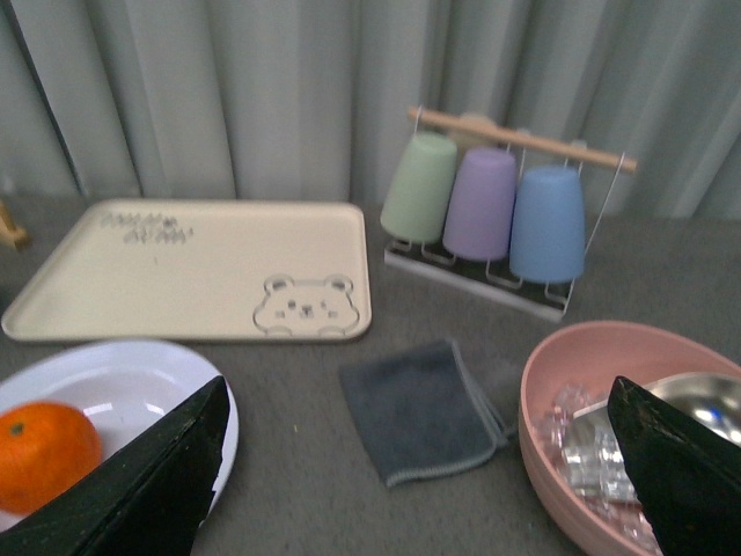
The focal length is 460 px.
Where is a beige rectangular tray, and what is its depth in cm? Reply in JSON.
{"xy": [153, 269], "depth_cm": 57.8}
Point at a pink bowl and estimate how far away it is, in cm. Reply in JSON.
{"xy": [587, 353], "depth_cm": 40.2}
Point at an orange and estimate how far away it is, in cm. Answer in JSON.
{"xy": [50, 443], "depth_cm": 31.0}
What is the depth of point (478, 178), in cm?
49.0
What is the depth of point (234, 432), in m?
0.364
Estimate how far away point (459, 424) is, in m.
0.411
